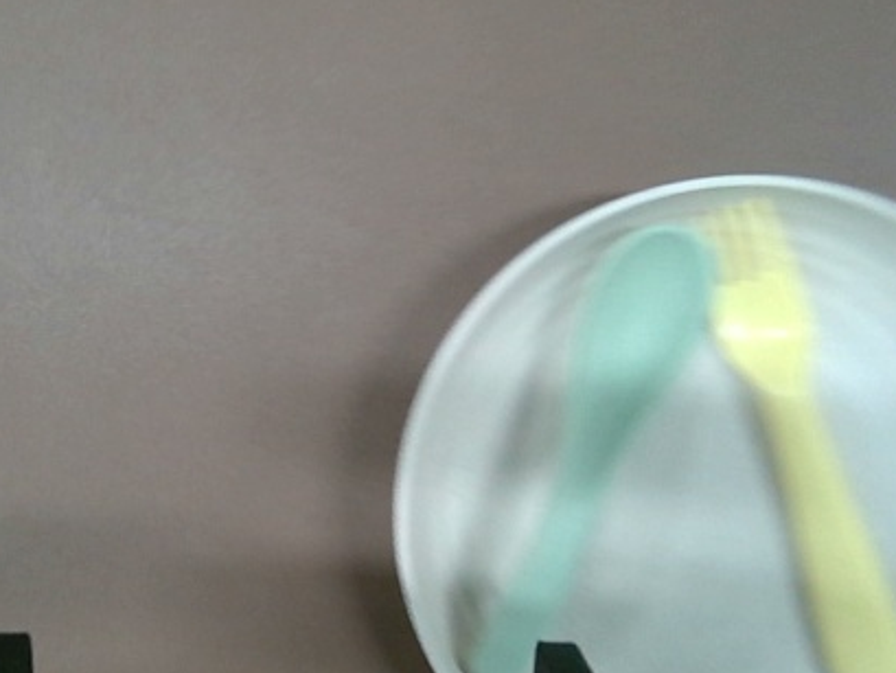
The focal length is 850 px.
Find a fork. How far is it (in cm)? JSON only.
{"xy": [761, 316], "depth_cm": 26.1}
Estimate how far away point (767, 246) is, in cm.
25.9
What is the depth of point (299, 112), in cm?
27.4
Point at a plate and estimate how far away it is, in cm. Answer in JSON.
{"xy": [684, 610], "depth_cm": 27.3}
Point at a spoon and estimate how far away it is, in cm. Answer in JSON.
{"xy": [640, 327], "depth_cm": 25.4}
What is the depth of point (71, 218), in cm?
27.9
